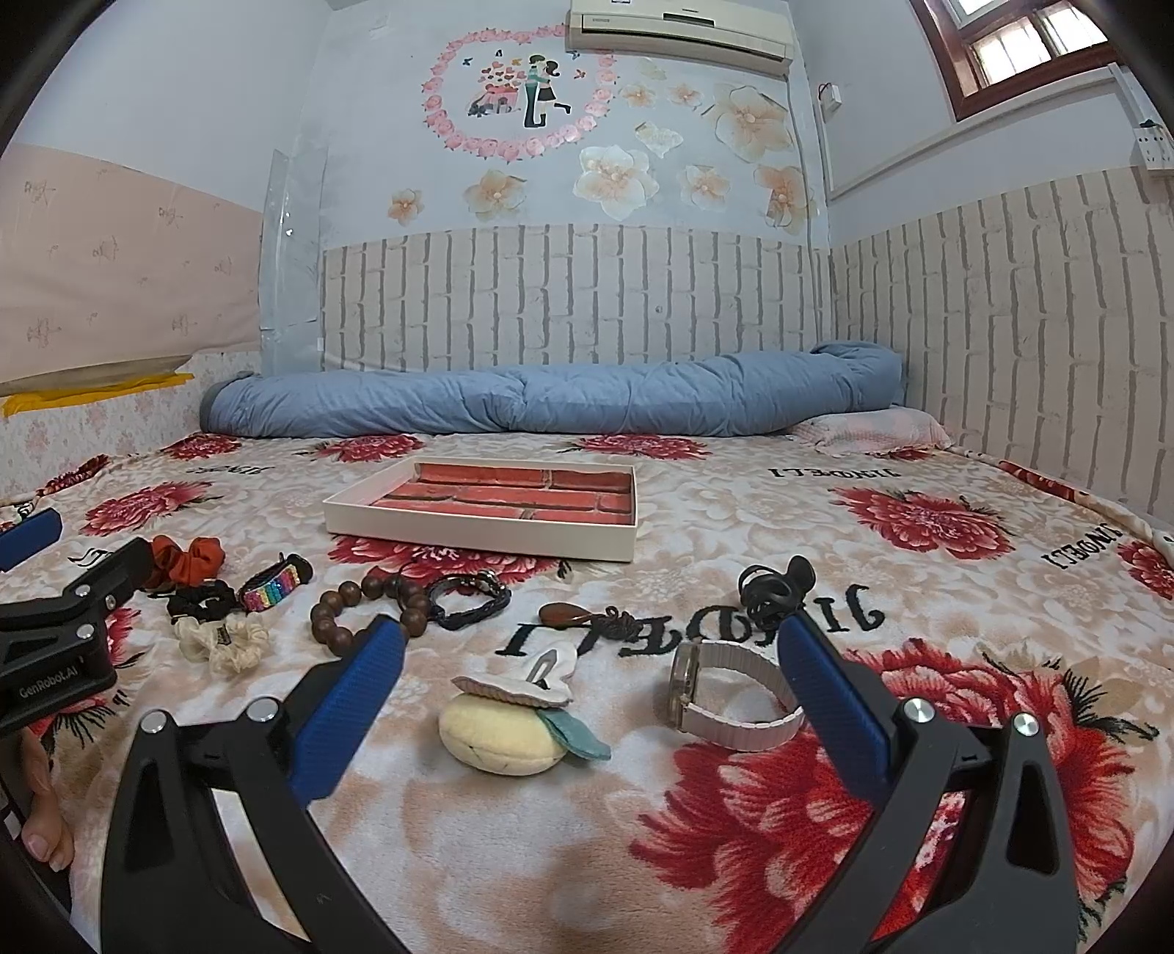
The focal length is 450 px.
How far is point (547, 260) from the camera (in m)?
1.34
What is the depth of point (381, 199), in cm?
124.6
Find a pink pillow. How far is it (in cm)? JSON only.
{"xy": [894, 428], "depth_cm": 89.5}
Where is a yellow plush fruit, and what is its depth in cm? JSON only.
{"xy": [495, 737], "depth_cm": 15.2}
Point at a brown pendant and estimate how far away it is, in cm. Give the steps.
Position in the image: (556, 614)
Edges: (539, 616), (593, 616)
Apparent span = 593 - 539 = 54 px
True span ≈ 3.8 cm
Depth = focal length · true span / apparent span = 450 · 3.8 / 54 = 31.7 cm
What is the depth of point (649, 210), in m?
1.30
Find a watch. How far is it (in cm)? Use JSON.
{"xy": [715, 654], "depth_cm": 23.0}
